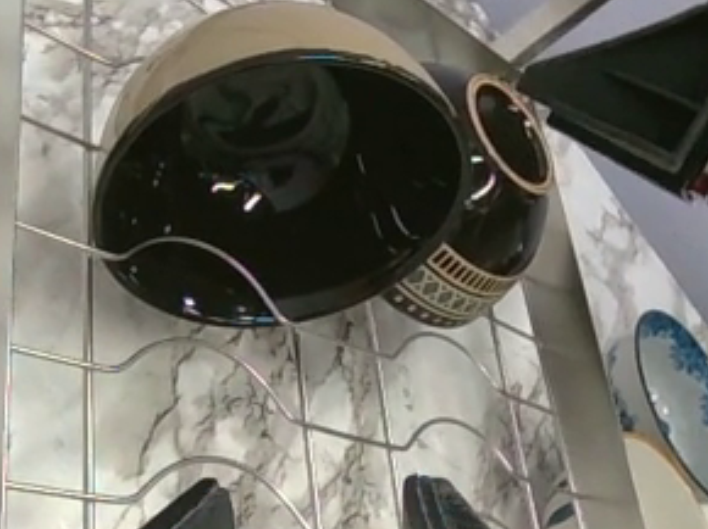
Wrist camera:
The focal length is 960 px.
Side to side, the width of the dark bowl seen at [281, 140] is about 0.105 metres.
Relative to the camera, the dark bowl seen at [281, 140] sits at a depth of 0.297 metres.
